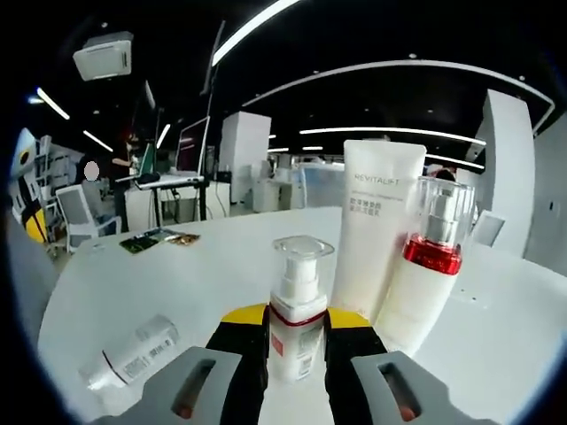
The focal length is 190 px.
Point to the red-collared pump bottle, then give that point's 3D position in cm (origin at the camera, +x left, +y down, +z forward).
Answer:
(423, 270), at (-6.7, 2.6, 8.0)

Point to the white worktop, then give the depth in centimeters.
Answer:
(195, 283), 23.5 centimeters

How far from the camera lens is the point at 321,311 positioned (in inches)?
3.85

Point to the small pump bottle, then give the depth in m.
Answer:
[296,305], 0.091 m

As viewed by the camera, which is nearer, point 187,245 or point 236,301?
point 236,301

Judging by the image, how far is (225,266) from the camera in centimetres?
29.5

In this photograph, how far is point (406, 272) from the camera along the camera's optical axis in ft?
0.291

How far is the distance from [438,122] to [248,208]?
474.9cm

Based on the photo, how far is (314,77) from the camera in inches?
96.43

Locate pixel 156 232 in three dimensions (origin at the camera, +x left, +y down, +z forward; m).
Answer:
(0.365, 0.027, 0.392)

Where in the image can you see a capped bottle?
(130,351)

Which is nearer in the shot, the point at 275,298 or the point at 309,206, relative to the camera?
the point at 275,298

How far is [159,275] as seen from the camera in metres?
0.230

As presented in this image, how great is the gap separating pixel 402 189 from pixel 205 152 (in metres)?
0.711

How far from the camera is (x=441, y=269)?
73 millimetres

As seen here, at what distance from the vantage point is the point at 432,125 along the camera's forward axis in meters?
2.944

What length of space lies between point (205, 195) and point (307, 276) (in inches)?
33.46

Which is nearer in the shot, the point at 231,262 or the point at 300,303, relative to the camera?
the point at 300,303

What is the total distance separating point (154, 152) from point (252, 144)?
3564mm

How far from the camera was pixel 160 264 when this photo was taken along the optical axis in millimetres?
262

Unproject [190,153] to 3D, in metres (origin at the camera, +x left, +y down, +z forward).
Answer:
(0.445, -0.292, 0.669)

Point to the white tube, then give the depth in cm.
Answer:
(376, 232), 11.0 cm
